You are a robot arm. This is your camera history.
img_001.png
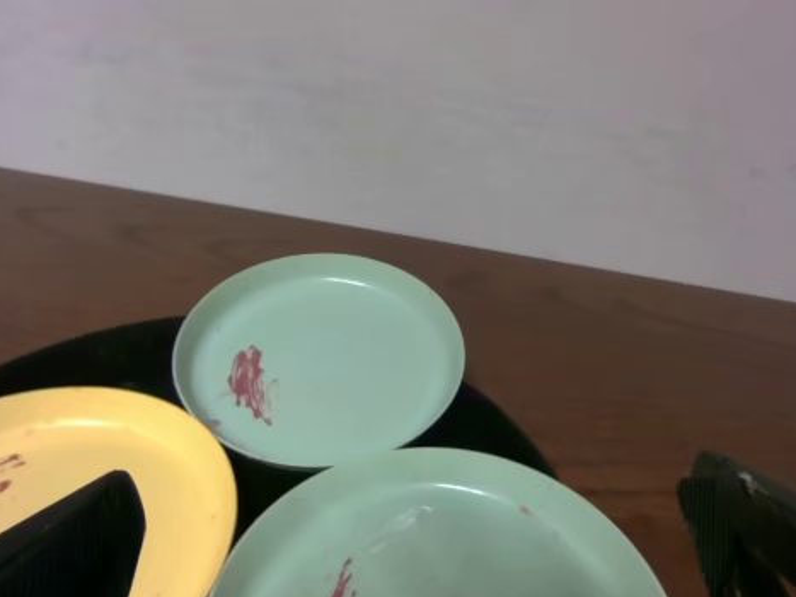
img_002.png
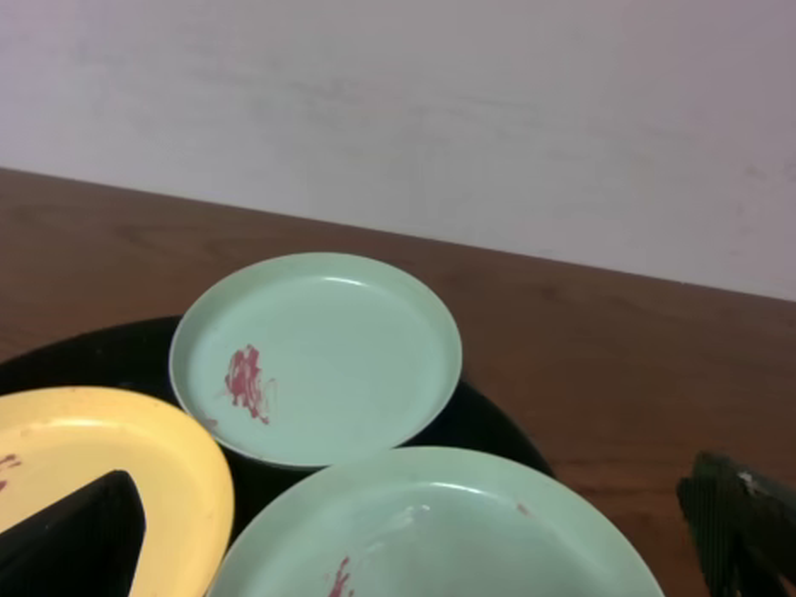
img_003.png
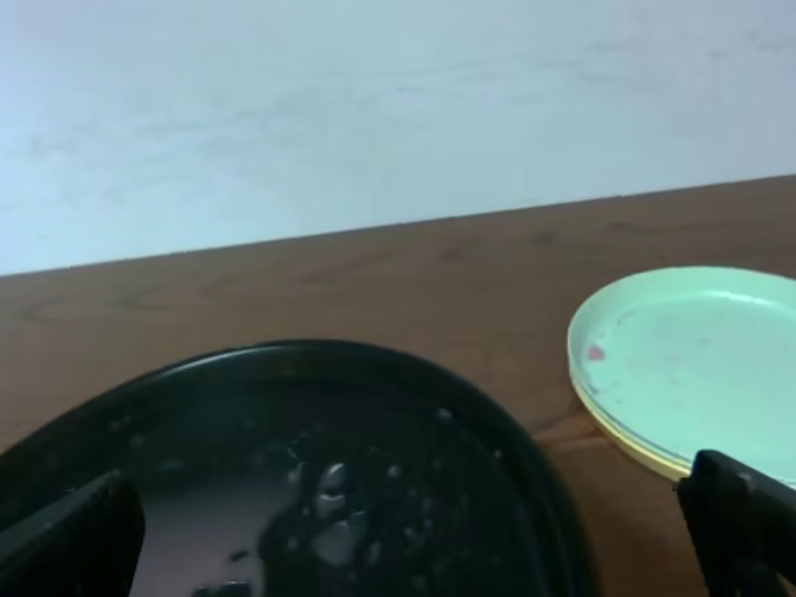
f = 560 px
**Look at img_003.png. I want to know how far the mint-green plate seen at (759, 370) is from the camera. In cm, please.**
33

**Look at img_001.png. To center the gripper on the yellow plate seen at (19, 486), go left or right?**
left

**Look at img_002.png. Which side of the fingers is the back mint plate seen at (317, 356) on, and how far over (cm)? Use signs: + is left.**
6

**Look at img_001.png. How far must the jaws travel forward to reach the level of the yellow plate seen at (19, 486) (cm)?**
14

